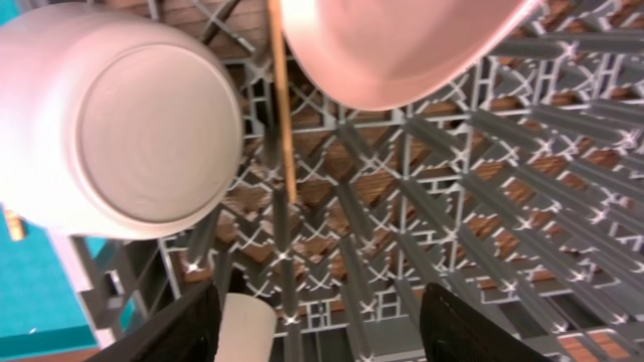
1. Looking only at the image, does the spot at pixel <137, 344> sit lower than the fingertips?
Yes.
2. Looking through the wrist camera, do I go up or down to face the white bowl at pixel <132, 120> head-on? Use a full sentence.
Per the wrist feed, pointing the jaws at the white bowl at pixel <132, 120> needs a move up.
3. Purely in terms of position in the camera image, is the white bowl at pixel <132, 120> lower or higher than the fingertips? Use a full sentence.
In the camera image, the white bowl at pixel <132, 120> appears higher than the fingertips.
